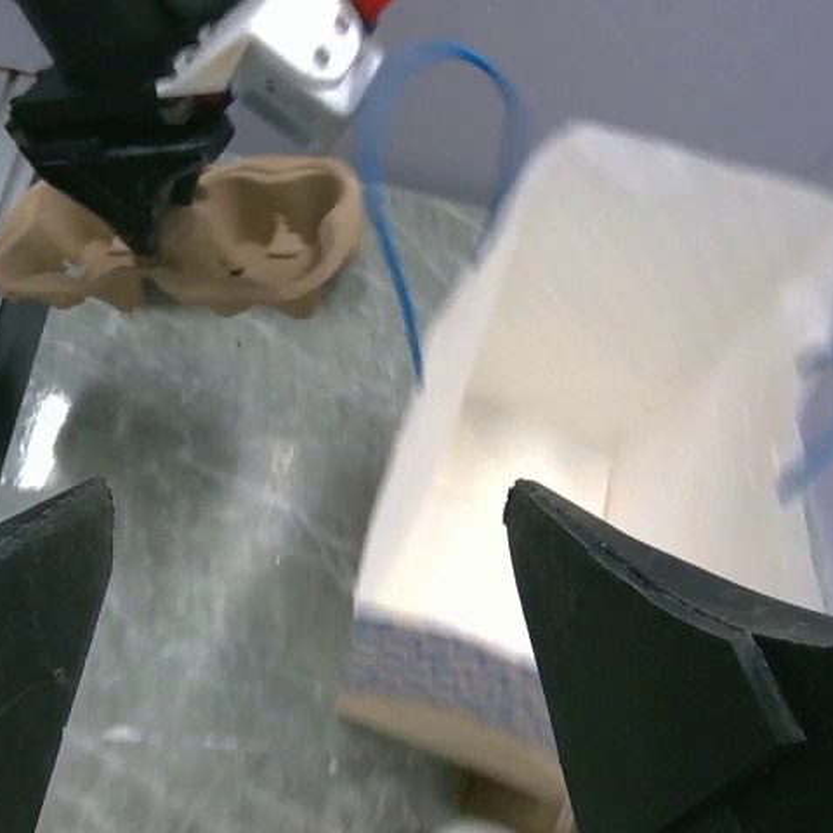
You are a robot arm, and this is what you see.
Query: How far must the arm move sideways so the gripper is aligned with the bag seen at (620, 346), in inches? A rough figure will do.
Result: right: 8 inches
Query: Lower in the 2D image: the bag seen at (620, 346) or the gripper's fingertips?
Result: the gripper's fingertips
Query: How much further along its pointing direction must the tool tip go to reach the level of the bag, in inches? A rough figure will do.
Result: 10 inches
